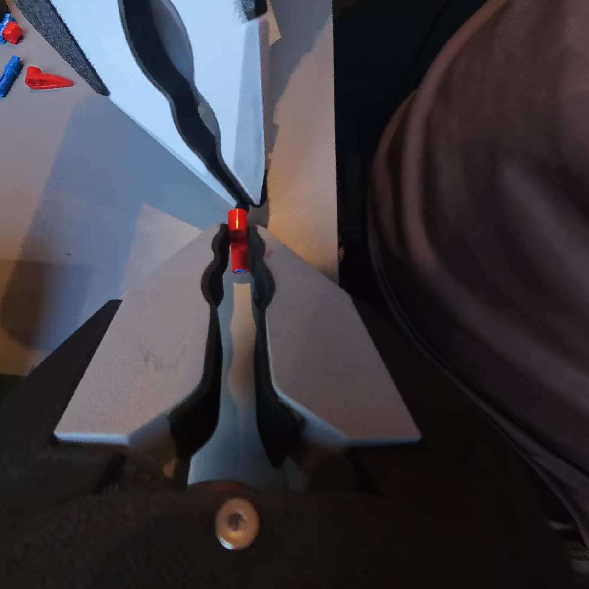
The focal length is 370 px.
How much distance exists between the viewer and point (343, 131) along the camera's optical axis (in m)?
0.297

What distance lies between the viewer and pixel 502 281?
7.20 inches

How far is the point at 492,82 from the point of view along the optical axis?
18.2 centimetres

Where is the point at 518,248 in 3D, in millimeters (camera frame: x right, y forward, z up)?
(91, 172, 21)

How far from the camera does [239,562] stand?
49 millimetres

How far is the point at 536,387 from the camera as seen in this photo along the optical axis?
0.193m

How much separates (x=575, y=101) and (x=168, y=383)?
0.572ft

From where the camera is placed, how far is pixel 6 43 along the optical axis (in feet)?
0.560

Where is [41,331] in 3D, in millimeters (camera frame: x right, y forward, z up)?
(-108, 143, -15)

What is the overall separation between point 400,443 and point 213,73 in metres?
0.111

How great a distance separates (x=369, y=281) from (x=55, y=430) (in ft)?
0.793

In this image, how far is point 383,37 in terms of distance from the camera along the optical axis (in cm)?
29.7

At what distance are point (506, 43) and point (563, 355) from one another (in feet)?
0.457

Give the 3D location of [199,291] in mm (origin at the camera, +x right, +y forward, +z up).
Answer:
(-26, 95, 1)

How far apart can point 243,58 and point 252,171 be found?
0.129ft

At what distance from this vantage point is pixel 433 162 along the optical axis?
0.694 feet

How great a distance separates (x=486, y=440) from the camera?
72 mm
